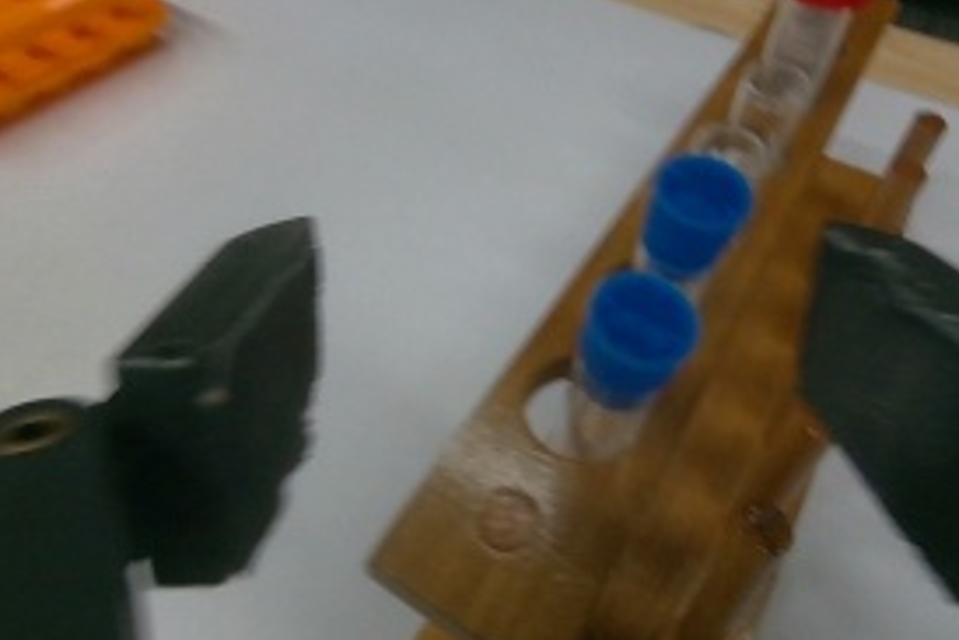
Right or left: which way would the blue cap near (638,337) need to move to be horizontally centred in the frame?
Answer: left
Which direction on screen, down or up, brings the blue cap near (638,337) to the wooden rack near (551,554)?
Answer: down
